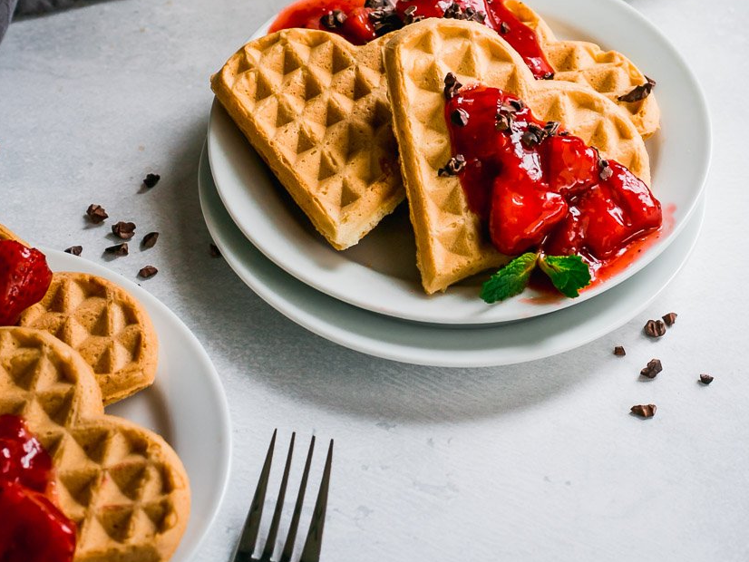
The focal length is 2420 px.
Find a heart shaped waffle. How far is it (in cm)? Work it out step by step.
Pixel: (432, 140)
Endpoints: (422, 280), (516, 54)
Apparent size = √((516 − 422)² + (280 − 54)²) = 245 px
Physical size ≈ 8.0 cm
Depth = focal length × physical size / apparent size = 2420 × 8.0 / 245 = 79.0 cm
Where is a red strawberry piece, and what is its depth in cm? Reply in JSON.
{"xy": [14, 544], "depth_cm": 68.3}
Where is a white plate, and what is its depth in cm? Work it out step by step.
Pixel: (423, 337)
Endpoints: (232, 268), (644, 313)
Apparent size = √((644 − 232)² + (313 − 268)²) = 414 px
Physical size ≈ 13.1 cm
Depth = focal length × physical size / apparent size = 2420 × 13.1 / 414 = 76.6 cm
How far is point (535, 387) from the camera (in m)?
0.776
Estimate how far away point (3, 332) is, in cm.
73.7
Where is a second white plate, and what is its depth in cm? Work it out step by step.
Pixel: (393, 237)
Endpoints: (262, 252), (687, 66)
Apparent size = √((687 − 262)² + (252 − 66)²) = 464 px
Physical size ≈ 15.4 cm
Depth = focal length × physical size / apparent size = 2420 × 15.4 / 464 = 80.3 cm
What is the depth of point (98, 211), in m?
0.824
